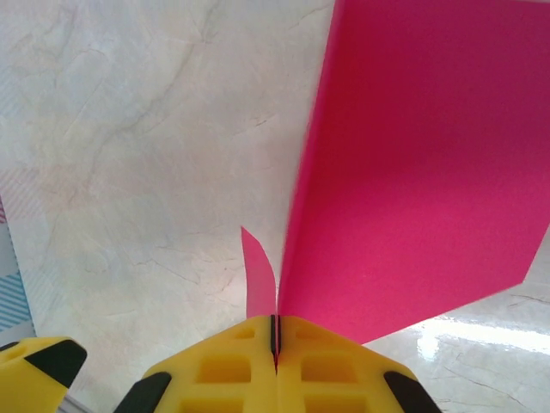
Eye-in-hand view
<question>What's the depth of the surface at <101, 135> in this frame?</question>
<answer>31.5 cm.</answer>
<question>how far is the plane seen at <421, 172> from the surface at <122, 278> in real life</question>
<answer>30.6 cm.</answer>
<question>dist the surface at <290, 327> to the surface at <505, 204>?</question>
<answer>11.7 cm.</answer>
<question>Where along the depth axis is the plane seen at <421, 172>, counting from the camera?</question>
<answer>15.6 cm.</answer>
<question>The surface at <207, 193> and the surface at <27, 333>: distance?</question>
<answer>52.3 cm.</answer>
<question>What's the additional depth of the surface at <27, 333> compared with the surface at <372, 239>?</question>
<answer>38.2 cm.</answer>
